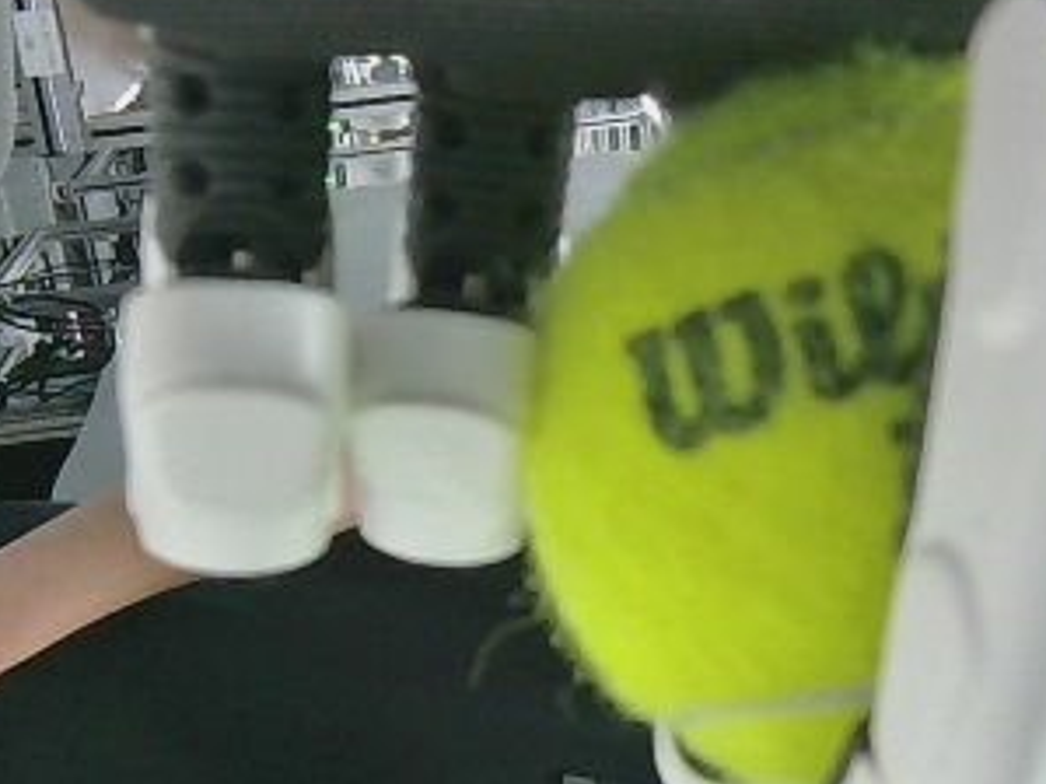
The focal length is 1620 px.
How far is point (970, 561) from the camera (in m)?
0.09
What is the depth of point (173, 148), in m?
0.12
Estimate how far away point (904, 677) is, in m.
0.09
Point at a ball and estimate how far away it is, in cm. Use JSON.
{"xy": [816, 418], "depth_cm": 10.4}
